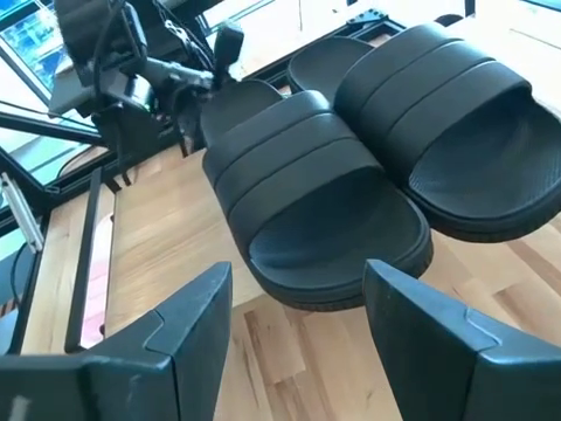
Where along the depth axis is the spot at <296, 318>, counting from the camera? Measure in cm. 39.5
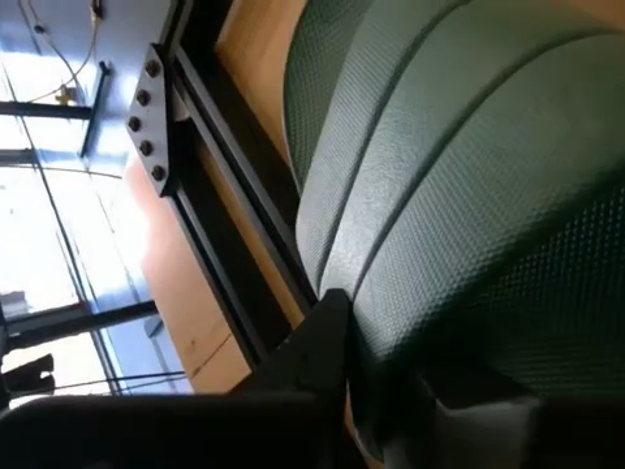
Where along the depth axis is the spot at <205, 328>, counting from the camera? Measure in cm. 26.9
